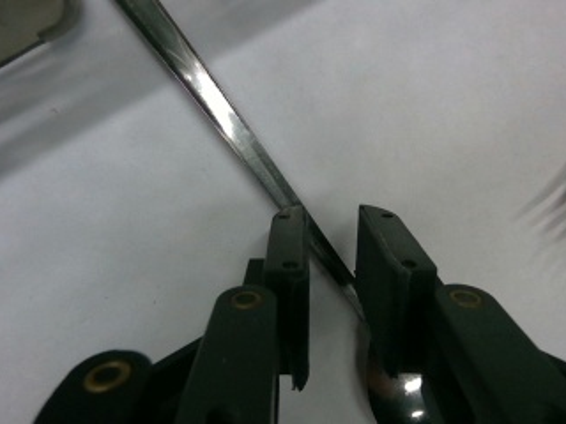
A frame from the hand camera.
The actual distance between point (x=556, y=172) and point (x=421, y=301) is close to 9.1 cm.
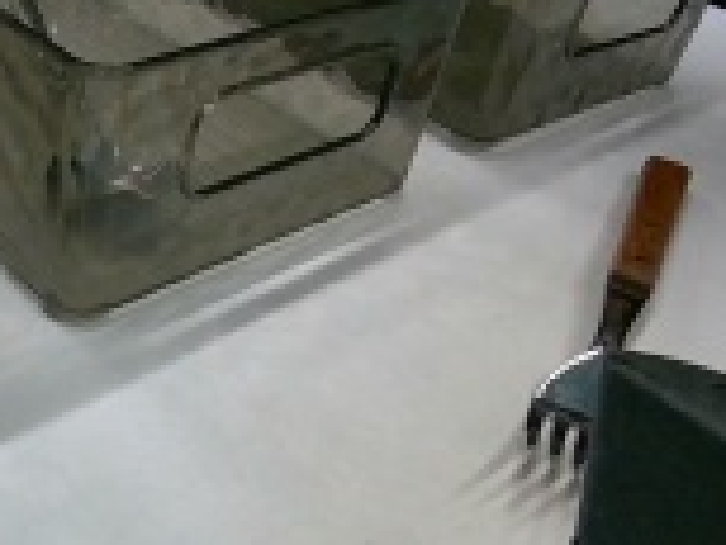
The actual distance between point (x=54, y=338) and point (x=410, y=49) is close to 13.8 cm.
